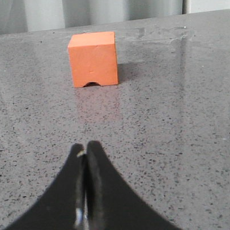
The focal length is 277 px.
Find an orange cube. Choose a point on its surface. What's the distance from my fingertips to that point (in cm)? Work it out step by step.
Where the fingertips would meet: at (90, 163), depth ≈ 11.7 cm
Orange cube: at (93, 58), depth ≈ 35.5 cm
Ahead = object depth − fingertip depth = 35.5 − 11.7 = 23.8 cm
Right of the fingertips ≈ 0.6 cm
Down from the fingertips ≈ -7.0 cm
Straight-line distance = √(ahead² + right² + down²) = √(23.8² + 0.6² + (-7.0)²) = 24.8 cm
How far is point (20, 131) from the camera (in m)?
0.296
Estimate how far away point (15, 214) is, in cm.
19.6
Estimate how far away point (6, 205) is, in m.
0.204
